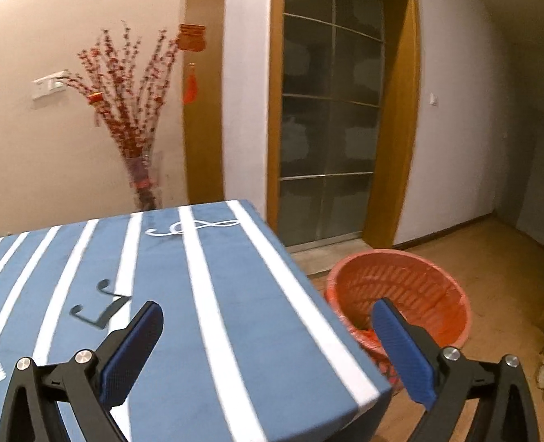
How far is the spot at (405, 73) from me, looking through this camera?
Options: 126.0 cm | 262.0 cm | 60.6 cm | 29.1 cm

126.0 cm

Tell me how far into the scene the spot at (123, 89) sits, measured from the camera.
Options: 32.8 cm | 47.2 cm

47.2 cm

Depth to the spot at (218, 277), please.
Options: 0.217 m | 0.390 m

0.390 m

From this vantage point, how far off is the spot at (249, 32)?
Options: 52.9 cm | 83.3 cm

83.3 cm

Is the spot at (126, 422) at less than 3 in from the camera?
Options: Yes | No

No

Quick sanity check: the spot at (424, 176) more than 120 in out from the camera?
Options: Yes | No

No

